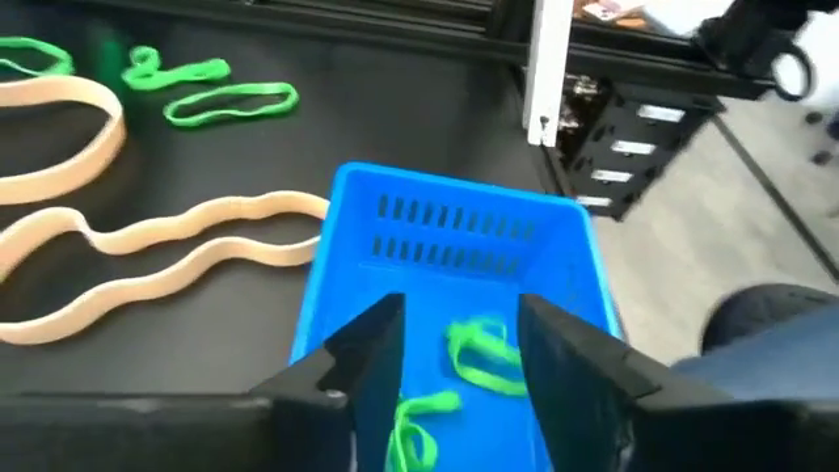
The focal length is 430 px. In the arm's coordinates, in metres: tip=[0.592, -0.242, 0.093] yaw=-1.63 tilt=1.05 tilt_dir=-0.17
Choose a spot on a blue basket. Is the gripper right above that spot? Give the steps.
Blue basket: at (451, 249)
Going straight down, the gripper lands at: (409, 414)
Gap right in the image ~ 0.016 m
Gap up in the image ~ 0.072 m
Image right, in the arm's axes = (cos(yaw), sin(yaw)) = (cos(-1.63), sin(-1.63)) = (-0.059, -0.998)
Image up, in the arm's axes = (-sin(yaw), cos(yaw)) = (0.998, -0.059)
Move = gap right * image right + gap up * image up = 0.016 * (-0.059, -0.998) + 0.072 * (0.998, -0.059) = (0.071, -0.020) m
New position = tip + move = (0.592, -0.242) + (0.071, -0.020) = (0.663, -0.262) m
Length of the move = sqrt(0.071**2 + (-0.020)**2) = 0.074 m
Lined up (within 0.02 m)? 0.074 >= 0.02, so no
